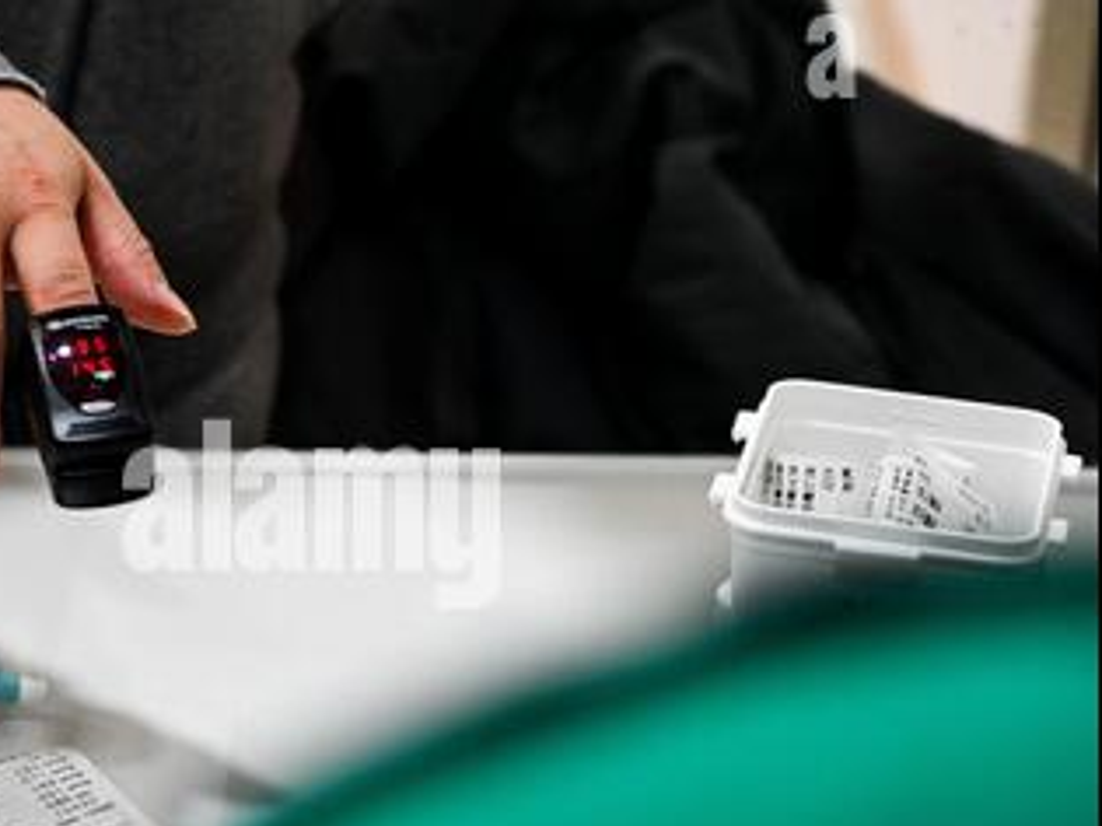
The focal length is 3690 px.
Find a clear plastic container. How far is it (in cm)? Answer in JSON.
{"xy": [844, 509], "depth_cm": 128.0}
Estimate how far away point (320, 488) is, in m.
1.472
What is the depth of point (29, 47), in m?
1.351
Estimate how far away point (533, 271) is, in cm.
185.4
